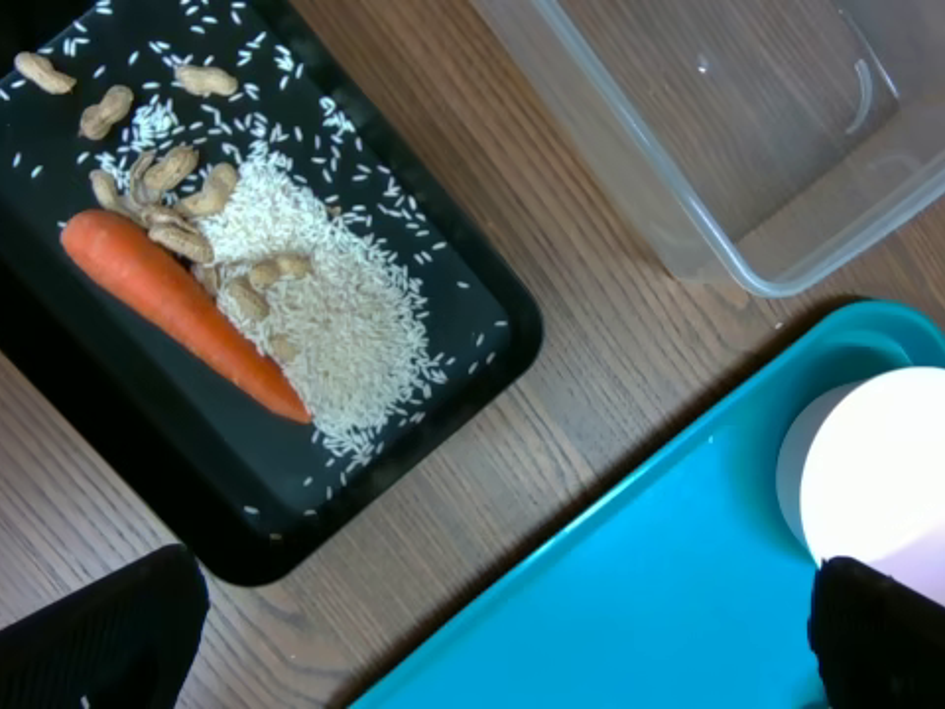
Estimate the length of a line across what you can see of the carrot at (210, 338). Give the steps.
True size ≈ 13.4 cm
Edges: (74, 217), (305, 422)
Apparent size = √((305 − 74)² + (422 − 217)²) = 309 px
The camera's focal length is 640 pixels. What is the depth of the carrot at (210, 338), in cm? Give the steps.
Depth = focal length × true size / apparent size = 640 × 13.4 / 309 = 27.8 cm
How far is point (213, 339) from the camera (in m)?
0.291
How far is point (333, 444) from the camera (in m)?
0.316
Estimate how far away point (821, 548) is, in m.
0.319
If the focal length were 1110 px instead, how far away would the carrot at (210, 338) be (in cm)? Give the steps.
Depth = focal length × true size / apparent size = 1110 × 13.4 / 309 = 48.1 cm
